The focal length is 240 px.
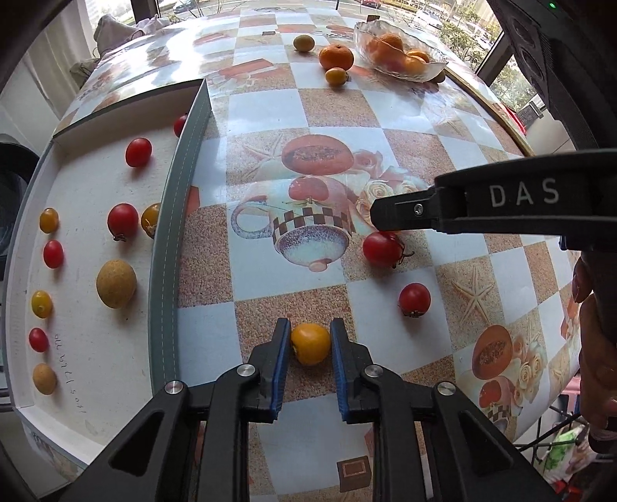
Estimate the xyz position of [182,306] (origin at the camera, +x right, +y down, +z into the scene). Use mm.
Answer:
(-76, 25, 125)

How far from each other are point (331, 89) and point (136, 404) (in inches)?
12.02

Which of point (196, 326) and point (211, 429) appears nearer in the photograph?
point (211, 429)

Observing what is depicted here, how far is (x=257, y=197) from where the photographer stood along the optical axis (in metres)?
0.148

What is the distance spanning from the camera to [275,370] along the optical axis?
7.9cm

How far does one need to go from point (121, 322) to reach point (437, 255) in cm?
21.6

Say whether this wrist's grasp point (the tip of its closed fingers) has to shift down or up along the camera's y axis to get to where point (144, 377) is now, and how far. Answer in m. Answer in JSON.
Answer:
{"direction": "down", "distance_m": 0.033}

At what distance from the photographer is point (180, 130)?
14.1 cm

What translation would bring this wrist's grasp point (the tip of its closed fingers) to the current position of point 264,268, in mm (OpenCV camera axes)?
(-27, -32, 6)

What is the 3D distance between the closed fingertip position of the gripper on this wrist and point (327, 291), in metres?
0.022

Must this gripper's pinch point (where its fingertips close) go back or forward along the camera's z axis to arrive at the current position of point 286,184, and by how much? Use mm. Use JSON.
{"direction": "forward", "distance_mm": 22}

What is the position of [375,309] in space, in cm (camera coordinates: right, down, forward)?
(3.8, 2.7, 13.7)

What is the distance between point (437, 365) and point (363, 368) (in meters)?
0.085

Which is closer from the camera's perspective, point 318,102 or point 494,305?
point 494,305

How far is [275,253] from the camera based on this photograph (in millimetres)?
140

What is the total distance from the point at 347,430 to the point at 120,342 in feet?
0.488

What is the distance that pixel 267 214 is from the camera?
0.145 m

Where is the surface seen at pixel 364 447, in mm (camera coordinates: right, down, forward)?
(32, 111, 110)

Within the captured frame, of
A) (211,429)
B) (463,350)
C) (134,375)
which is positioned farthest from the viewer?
(463,350)

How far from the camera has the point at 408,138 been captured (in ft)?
0.596

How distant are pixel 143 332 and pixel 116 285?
0.033 metres

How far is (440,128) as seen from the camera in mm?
195

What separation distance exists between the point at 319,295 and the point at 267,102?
17.4 cm

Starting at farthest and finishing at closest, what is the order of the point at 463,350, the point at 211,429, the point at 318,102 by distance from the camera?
the point at 318,102 → the point at 463,350 → the point at 211,429

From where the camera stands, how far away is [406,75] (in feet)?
0.652

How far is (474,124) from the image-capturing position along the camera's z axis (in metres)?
0.213

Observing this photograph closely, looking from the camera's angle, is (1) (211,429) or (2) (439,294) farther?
(2) (439,294)
